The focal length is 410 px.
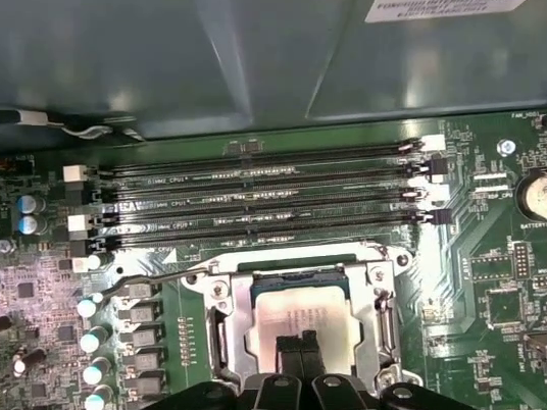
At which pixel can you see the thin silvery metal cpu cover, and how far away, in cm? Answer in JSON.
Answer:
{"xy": [228, 321], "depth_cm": 17.5}

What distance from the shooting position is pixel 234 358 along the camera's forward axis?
0.576ft

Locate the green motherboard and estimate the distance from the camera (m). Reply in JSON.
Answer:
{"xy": [480, 284], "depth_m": 0.183}

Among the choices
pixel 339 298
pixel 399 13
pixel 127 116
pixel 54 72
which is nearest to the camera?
pixel 399 13

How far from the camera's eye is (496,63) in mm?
116

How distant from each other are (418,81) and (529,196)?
0.089 metres

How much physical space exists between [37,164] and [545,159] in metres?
0.230

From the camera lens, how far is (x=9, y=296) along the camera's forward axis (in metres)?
0.181

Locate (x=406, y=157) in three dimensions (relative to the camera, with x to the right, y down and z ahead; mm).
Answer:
(58, -21, 177)

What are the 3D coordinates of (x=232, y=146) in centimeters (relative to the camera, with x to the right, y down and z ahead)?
(-1.8, -2.6, 17.9)

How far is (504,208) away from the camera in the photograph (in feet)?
0.598

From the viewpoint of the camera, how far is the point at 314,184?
17.9 cm

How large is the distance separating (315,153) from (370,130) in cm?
2.7

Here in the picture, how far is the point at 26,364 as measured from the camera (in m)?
0.170

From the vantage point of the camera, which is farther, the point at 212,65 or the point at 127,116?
the point at 127,116

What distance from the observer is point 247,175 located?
179 millimetres

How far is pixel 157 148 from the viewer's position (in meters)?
0.180

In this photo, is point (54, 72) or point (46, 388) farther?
point (46, 388)

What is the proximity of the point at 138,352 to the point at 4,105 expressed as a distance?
0.112 metres
